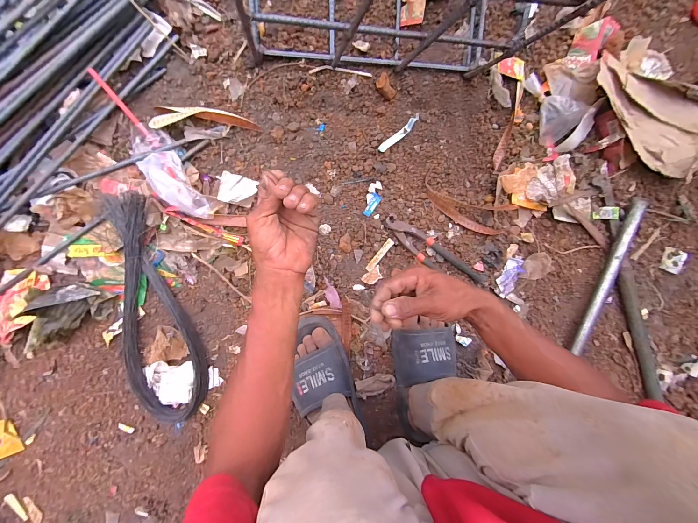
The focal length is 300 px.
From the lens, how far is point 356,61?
1.714 feet

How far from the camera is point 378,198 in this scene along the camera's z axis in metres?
0.55

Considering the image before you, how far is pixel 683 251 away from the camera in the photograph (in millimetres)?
631

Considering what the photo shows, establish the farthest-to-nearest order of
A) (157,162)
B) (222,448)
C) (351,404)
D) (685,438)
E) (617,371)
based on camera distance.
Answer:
(617,371) → (351,404) → (157,162) → (222,448) → (685,438)

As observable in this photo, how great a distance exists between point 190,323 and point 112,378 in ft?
0.58

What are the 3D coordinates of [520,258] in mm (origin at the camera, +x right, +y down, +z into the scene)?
(336, -6, 579)

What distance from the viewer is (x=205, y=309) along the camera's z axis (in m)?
0.53

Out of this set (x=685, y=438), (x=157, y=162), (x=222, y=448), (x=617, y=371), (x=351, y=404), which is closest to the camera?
(x=685, y=438)

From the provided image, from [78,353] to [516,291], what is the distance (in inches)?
31.85

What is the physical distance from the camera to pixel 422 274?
1.141 feet

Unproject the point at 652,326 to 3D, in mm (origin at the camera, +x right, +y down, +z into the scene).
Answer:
(645, 138, 630)

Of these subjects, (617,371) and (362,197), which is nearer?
(362,197)

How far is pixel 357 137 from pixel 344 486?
503mm

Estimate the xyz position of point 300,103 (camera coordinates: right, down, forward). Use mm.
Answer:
(-85, -277, 518)

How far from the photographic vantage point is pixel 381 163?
546mm

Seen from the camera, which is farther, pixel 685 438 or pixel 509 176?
pixel 509 176

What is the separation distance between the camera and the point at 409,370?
0.52 meters

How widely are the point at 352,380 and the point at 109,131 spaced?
602 millimetres

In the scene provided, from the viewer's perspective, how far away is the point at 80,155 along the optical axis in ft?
1.59

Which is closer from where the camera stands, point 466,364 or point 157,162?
point 157,162

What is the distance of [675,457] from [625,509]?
4.0 centimetres

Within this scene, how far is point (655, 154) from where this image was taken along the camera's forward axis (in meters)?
0.57

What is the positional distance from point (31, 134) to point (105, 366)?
0.39 metres
